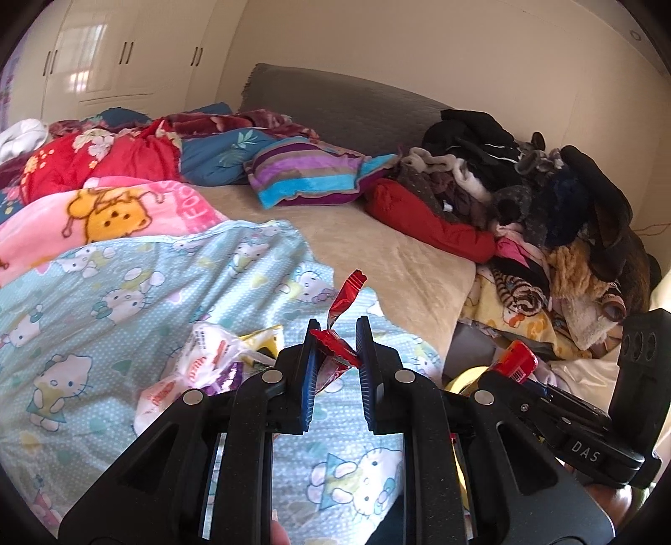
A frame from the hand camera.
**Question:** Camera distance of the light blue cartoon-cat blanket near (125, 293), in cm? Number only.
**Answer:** 29.9

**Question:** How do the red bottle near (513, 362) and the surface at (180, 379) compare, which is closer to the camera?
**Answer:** red bottle near (513, 362)

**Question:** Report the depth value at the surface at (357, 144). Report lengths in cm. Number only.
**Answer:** 145.9

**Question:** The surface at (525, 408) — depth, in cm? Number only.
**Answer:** 10.6

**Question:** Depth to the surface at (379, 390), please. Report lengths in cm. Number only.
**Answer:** 7.4

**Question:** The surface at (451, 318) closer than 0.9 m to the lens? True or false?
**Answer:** True

